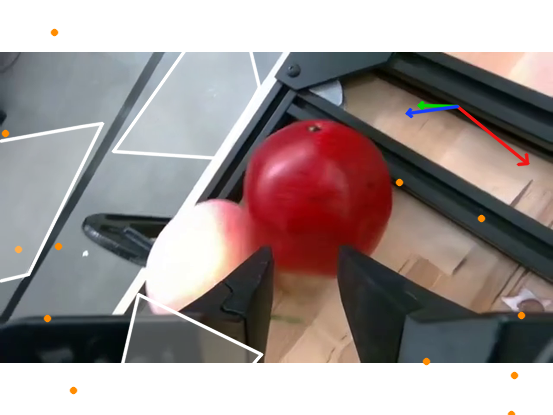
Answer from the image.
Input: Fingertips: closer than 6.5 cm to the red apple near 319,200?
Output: Yes.
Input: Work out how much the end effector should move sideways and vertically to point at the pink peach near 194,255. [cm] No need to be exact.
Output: left: 6, then down: 2
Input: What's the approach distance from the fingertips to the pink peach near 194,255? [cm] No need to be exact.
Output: 3
